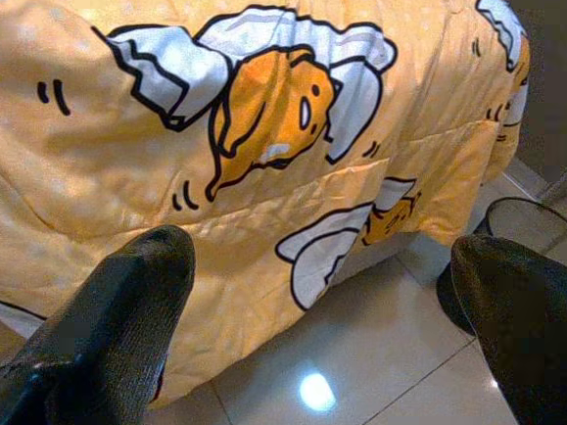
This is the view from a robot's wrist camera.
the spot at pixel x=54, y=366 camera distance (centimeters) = 5.5
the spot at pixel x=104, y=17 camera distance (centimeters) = 31.6
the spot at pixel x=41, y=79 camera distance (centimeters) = 27.1
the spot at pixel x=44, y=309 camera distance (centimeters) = 32.2
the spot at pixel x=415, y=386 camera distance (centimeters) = 83.8
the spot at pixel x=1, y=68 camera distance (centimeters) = 26.0
